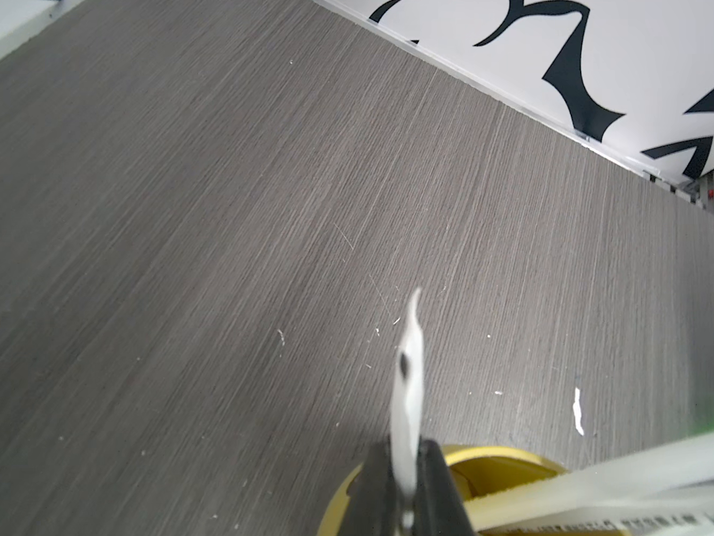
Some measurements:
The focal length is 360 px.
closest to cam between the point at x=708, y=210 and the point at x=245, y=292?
The point at x=245, y=292
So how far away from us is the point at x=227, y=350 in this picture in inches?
10.5 inches
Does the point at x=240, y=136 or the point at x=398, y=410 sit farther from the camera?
The point at x=240, y=136
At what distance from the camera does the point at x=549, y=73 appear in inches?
16.7 inches
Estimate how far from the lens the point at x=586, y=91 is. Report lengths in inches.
16.5 inches
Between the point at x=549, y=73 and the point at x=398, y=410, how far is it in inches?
19.3 inches
